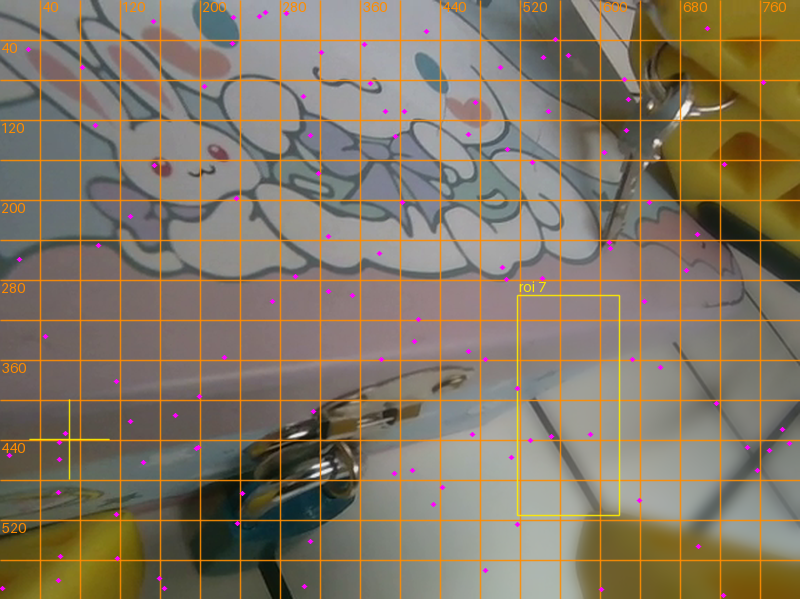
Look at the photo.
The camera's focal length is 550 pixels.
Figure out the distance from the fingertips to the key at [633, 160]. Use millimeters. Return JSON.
{"answer_mm": 78}

